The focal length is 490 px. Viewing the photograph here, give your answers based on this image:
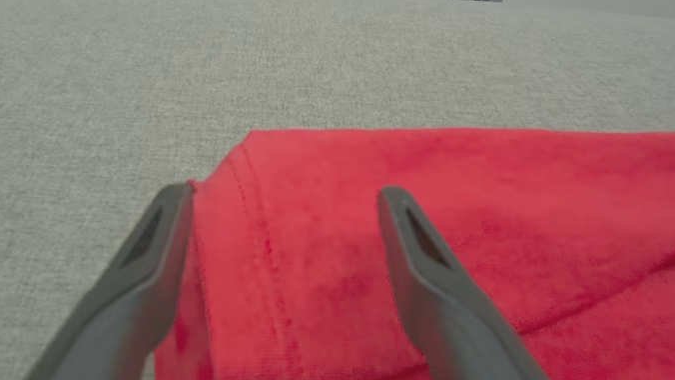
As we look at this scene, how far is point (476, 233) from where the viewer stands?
13.6cm

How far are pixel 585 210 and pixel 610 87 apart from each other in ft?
0.430

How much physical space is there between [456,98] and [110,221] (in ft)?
0.535

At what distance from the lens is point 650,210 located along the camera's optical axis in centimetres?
16.2

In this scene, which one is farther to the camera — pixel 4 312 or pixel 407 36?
pixel 407 36

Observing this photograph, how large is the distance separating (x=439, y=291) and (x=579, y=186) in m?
0.109

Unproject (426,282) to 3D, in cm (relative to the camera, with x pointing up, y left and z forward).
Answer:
(-1.5, -1.4, 8.0)

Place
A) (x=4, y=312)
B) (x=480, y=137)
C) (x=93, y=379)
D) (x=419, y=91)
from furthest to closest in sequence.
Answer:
(x=419, y=91), (x=480, y=137), (x=4, y=312), (x=93, y=379)

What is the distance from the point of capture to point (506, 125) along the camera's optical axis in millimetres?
221

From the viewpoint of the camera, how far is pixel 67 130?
7.54 inches

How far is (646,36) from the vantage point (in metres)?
0.306

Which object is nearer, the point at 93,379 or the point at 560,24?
the point at 93,379

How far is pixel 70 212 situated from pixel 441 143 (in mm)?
126

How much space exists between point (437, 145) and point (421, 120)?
0.063m

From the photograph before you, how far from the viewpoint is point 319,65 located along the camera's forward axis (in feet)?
0.822

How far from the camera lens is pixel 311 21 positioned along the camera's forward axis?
0.981 feet

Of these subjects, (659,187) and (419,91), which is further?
(419,91)

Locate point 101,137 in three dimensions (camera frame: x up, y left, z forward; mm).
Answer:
(21, 95, 191)

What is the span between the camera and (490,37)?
11.61 inches

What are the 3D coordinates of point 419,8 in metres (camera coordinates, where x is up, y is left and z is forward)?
(0.123, -0.056, 0.331)

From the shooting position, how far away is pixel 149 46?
254 mm

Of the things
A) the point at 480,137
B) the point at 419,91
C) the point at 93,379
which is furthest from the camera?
the point at 419,91

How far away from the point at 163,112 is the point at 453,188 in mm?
129
